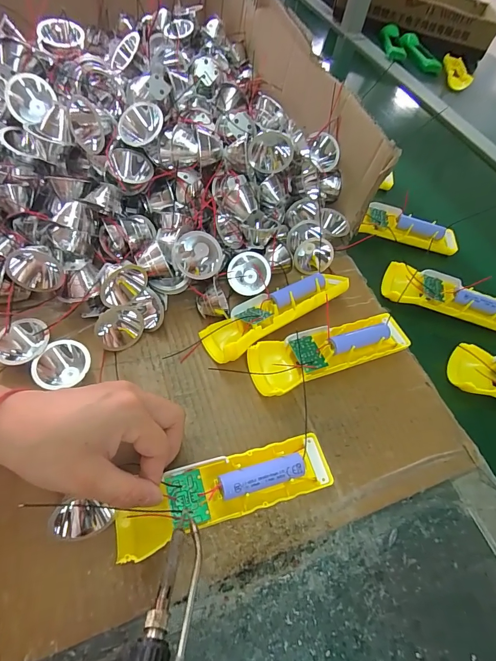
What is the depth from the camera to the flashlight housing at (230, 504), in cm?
25.8
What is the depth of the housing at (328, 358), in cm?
33.4
